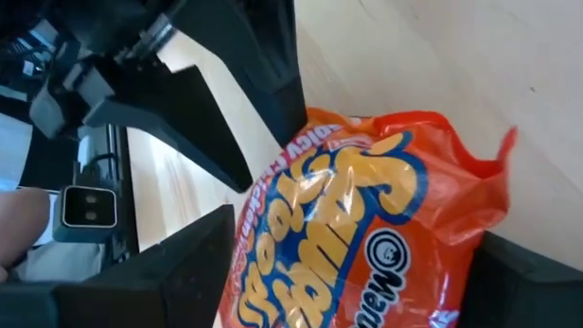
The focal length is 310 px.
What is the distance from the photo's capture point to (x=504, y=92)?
12.3cm

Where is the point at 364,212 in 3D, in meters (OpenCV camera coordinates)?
(0.019, 0.012, 0.078)

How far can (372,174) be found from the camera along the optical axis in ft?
0.261

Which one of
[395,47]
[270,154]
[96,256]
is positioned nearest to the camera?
[395,47]

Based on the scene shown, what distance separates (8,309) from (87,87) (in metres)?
0.118

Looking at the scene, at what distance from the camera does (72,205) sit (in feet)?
0.888

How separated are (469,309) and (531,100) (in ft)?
0.284

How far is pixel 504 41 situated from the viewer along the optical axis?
12.7 centimetres

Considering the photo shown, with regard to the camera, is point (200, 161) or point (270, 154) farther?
point (270, 154)

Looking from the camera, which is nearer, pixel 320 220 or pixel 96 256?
pixel 320 220

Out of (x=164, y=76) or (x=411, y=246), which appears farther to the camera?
(x=164, y=76)

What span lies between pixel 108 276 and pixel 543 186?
0.135 meters

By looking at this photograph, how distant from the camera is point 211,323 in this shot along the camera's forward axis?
81 mm

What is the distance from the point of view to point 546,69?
0.116 m

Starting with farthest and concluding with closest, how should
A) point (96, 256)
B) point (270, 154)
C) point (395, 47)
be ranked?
1. point (96, 256)
2. point (270, 154)
3. point (395, 47)

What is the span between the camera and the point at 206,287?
7.7 cm

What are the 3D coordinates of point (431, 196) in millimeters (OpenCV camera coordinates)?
(32, 7, 71)

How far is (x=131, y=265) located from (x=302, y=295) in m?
0.047

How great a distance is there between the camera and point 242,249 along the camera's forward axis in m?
0.112

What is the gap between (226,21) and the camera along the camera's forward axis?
0.101m

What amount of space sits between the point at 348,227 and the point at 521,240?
0.074 m

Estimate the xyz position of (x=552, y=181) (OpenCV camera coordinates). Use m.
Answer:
(0.091, 0.006, 0.107)

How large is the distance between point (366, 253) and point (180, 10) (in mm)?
93
